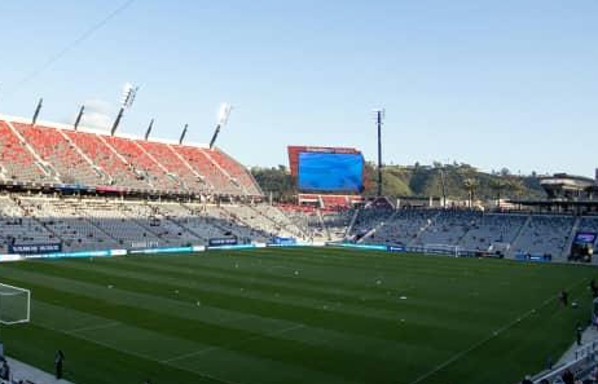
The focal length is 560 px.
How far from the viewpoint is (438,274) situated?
44.7m

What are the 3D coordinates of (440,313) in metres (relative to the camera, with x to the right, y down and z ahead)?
(7.35, 6.39, 29.64)

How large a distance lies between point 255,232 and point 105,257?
88.3 feet

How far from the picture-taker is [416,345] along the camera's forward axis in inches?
916

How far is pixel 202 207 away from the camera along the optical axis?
77320mm

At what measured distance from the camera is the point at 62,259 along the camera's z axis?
1829 inches

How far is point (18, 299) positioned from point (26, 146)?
1810 inches

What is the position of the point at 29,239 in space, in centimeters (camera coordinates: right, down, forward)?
(-2461, 440, 4933)

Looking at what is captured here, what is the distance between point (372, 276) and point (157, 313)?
65.7ft

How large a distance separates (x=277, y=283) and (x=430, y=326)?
504 inches

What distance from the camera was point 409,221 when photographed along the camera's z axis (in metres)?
78.0

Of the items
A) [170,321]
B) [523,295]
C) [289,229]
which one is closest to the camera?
[170,321]

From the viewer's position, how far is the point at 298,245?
235 feet

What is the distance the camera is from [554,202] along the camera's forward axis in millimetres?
68561

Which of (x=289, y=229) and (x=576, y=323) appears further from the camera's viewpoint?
(x=289, y=229)

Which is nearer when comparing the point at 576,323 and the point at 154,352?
the point at 154,352

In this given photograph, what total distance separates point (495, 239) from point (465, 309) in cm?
3845

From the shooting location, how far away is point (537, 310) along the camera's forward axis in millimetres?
31222

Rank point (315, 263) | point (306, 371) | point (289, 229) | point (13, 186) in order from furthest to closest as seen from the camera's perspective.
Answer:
1. point (289, 229)
2. point (13, 186)
3. point (315, 263)
4. point (306, 371)

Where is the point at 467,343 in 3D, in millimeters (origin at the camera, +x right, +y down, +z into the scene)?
(7083, 6421, 24000)

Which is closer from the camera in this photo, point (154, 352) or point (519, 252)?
point (154, 352)

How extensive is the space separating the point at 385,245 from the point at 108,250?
33907 millimetres

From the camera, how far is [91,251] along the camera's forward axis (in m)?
51.3
